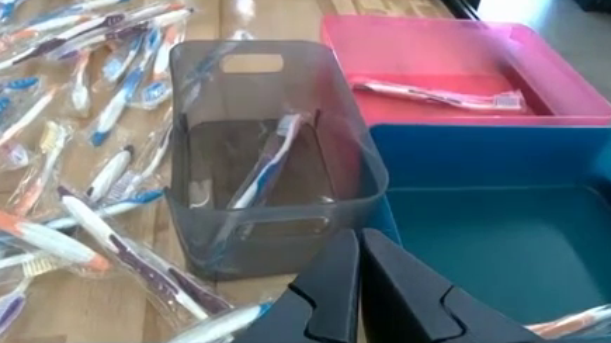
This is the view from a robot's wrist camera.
Prompt: Estimate the distance from the camera to point [2, 177]. (in centimeters) Reply in plain English.
Response: Point [2, 177] appears at a camera distance of 36.0 cm.

Prompt: What's the camera's distance to point [270, 65] in centimeters? Reply in plain English.
Response: Point [270, 65] sits 41.6 cm from the camera.

Prompt: Which is nearer to us in this shot, point [34, 78] or point [155, 241]? Reply in plain English.
Response: Depth-wise, of point [34, 78] and point [155, 241], the nearer is point [155, 241].

